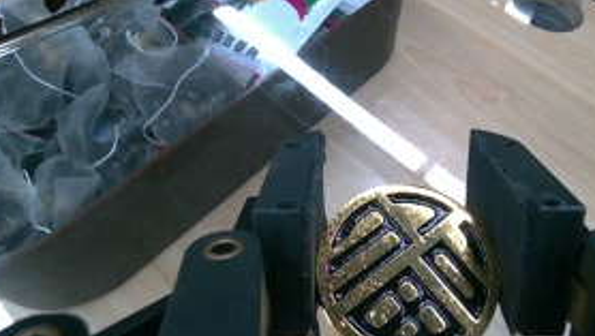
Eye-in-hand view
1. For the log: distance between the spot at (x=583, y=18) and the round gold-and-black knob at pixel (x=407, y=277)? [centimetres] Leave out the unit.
29.7
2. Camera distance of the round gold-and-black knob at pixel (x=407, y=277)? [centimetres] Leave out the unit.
8.2
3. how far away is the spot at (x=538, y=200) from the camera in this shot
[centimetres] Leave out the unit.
7.0
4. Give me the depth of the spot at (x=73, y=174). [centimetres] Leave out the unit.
18.8
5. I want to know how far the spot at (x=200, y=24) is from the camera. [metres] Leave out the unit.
0.244
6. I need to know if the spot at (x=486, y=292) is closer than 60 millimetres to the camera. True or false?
false
